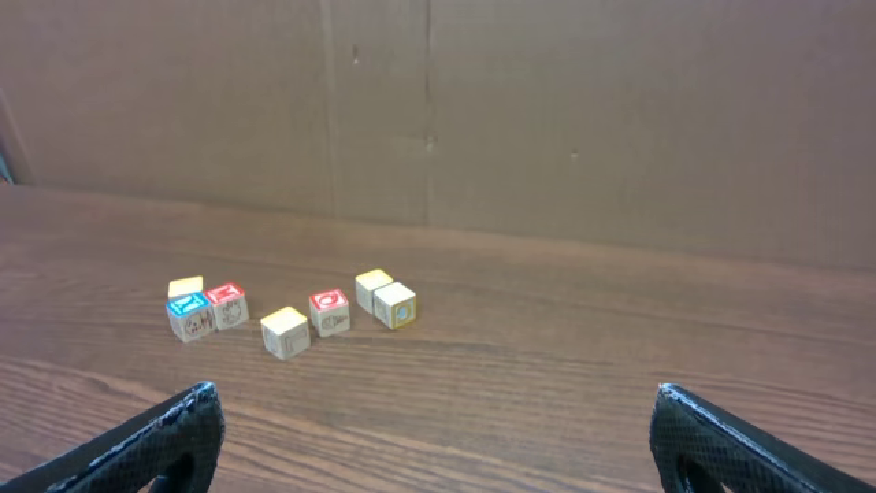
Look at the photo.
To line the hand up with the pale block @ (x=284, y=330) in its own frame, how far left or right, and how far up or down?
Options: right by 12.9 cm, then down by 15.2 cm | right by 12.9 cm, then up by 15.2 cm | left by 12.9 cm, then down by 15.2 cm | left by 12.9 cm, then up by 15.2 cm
left by 12.9 cm, then down by 15.2 cm
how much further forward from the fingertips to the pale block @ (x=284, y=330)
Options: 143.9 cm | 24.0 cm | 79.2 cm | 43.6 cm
24.0 cm
